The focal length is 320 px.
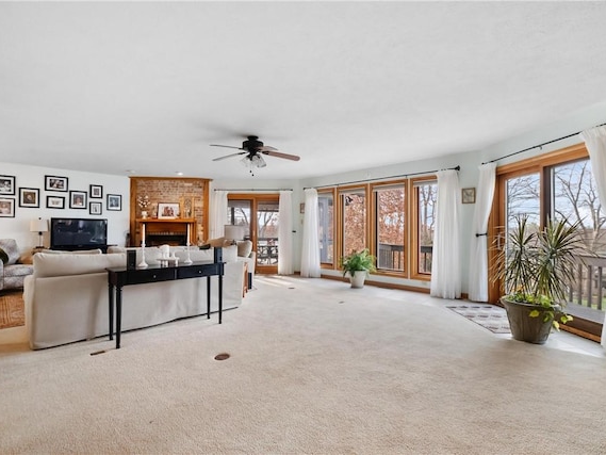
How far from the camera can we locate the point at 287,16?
1877 mm

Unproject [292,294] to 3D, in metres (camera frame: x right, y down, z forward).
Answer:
(-0.20, 1.19, 5.67)

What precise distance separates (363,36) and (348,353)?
8.52 ft

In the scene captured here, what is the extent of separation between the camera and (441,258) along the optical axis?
564 cm

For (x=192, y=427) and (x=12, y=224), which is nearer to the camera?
(x=192, y=427)

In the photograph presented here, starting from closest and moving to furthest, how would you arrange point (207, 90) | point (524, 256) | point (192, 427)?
point (192, 427) < point (207, 90) < point (524, 256)

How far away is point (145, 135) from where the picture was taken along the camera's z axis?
4.37 meters

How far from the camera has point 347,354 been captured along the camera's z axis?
9.80ft

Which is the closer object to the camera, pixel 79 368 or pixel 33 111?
pixel 79 368

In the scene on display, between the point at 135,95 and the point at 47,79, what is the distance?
2.21 ft

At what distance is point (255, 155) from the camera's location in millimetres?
4248

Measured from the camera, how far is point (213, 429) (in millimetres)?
1841

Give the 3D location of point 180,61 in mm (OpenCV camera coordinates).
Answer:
(-928, -1256, 2384)

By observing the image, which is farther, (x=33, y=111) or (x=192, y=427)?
(x=33, y=111)

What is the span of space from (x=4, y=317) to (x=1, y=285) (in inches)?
63.6

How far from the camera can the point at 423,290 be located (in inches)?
240

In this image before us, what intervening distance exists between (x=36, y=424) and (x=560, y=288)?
14.7ft

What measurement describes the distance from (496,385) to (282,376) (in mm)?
1617

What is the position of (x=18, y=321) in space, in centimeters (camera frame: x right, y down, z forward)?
(-352, 116, 384)

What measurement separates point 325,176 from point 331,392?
613 centimetres

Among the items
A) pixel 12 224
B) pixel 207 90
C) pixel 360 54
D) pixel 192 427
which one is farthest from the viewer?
pixel 12 224

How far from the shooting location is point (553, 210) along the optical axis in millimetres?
4174

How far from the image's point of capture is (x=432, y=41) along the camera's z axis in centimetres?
216
